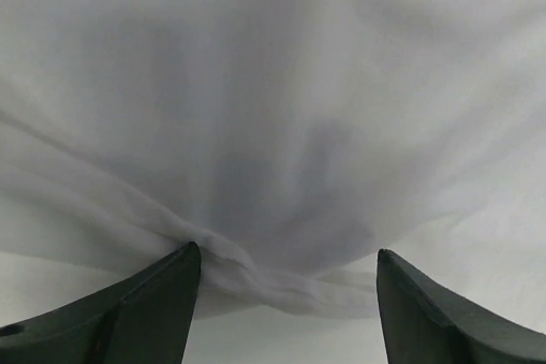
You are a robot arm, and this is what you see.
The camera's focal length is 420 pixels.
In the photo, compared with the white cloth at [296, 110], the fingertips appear lower.
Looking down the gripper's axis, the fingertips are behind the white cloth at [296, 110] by 3.4 cm.
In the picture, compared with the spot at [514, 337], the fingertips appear higher.
